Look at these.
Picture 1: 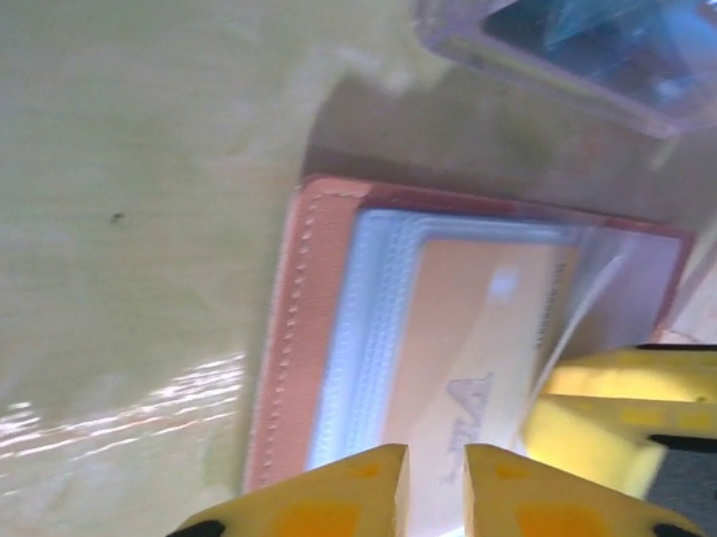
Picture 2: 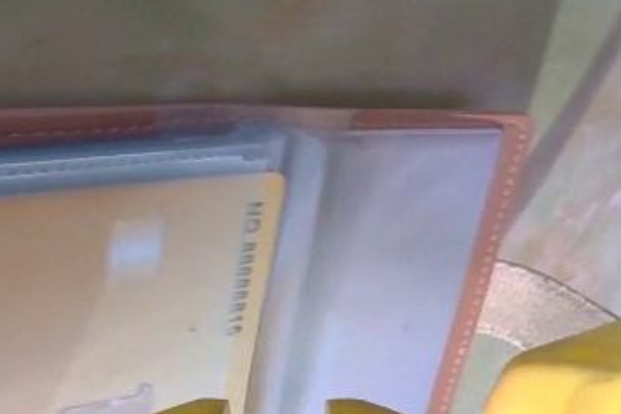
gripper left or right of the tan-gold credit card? right
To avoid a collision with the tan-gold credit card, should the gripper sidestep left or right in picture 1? left
